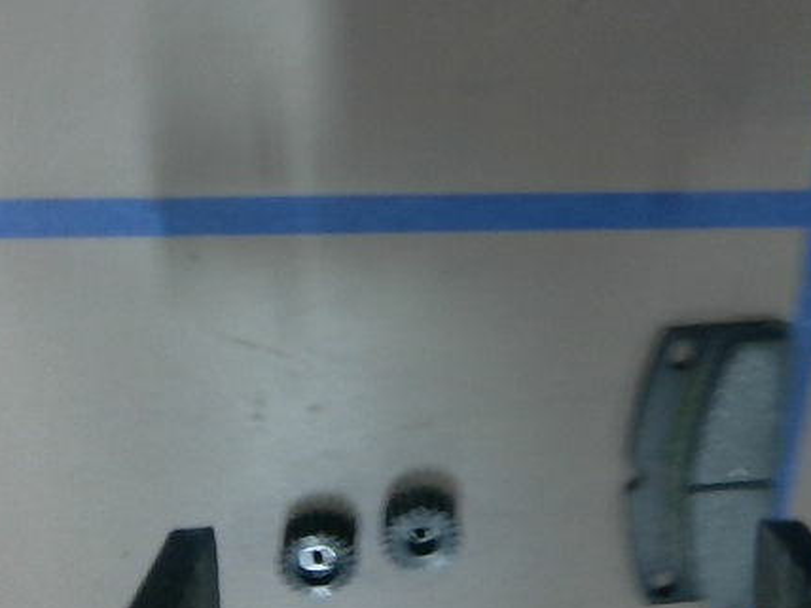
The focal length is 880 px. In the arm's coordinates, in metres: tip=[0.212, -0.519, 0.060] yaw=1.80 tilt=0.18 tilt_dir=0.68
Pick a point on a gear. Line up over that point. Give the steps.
Gear: at (421, 536)
Going straight down, the gripper lands at: (437, 365)
Error right in the image ≈ -0.005 m
Error up in the image ≈ -0.048 m
Image right, in the arm's axes = (cos(yaw), sin(yaw)) = (cos(1.80), sin(1.80)) = (-0.227, 0.974)
Image up, in the arm's axes = (-sin(yaw), cos(yaw)) = (-0.974, -0.227)
Move = error right · image right + error up · image up = -0.005 · (-0.227, 0.974) + (-0.048) · (-0.974, -0.227) = (0.048, 0.006) m
Goal = tip + move = (0.212, -0.519) + (0.048, 0.006) = (0.260, -0.513) m
Distance to move = √(0.048² + 0.006²) = 0.048 m
Lined up to begin with (within 0.02 m)? 0.048 ≥ 0.02, so no
